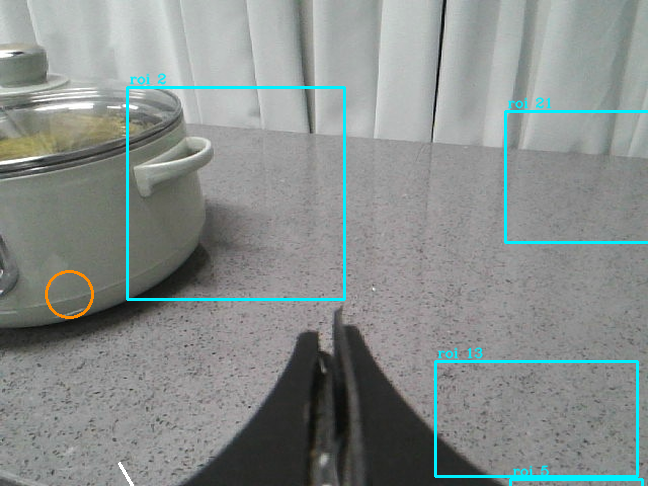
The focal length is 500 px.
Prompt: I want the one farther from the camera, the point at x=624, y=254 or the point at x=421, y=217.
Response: The point at x=421, y=217

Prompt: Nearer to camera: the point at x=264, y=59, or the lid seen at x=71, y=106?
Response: The lid seen at x=71, y=106

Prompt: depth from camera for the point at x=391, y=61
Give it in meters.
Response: Approximately 0.726 meters

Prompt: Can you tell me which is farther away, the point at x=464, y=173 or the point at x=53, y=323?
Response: The point at x=464, y=173

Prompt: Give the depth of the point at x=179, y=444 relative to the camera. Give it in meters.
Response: Approximately 0.300 meters

